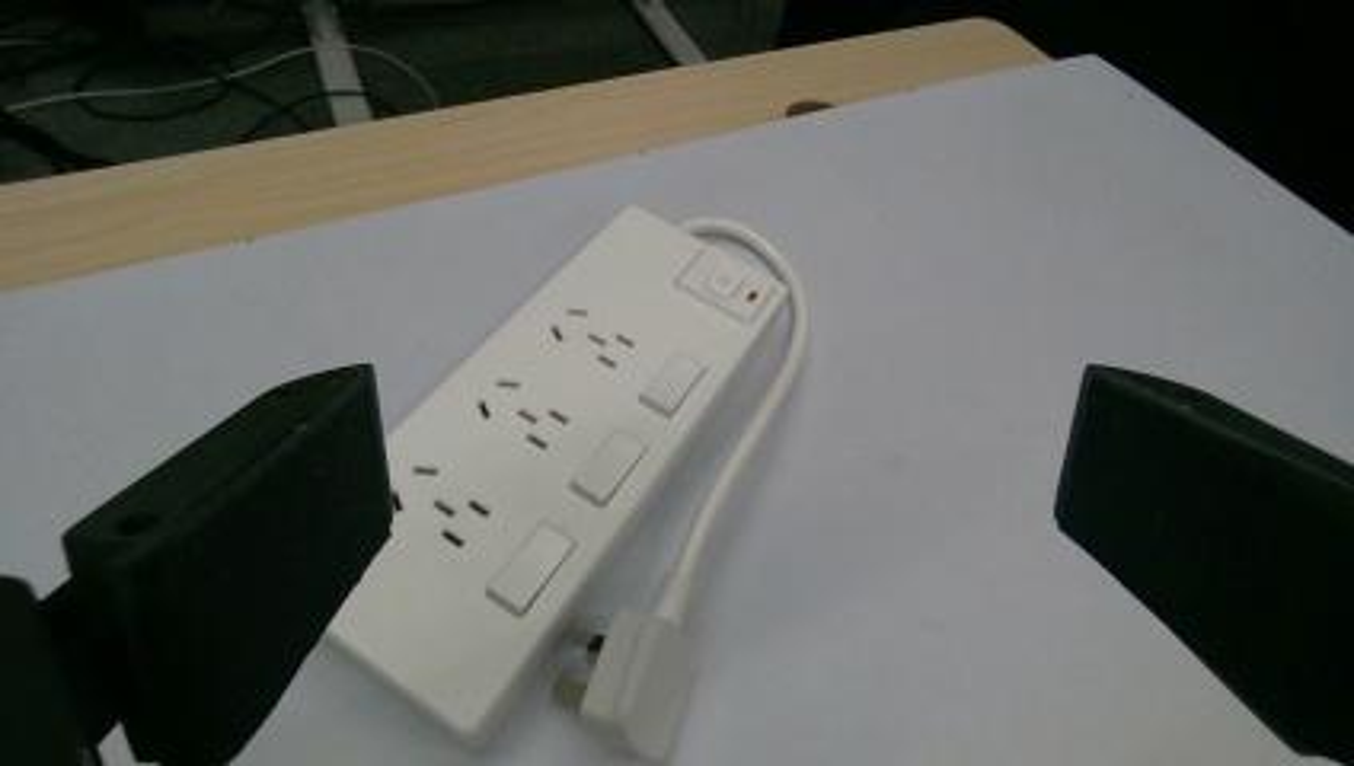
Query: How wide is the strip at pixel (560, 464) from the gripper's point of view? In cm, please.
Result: about 9 centimetres
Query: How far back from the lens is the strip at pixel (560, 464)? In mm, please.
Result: about 242 millimetres
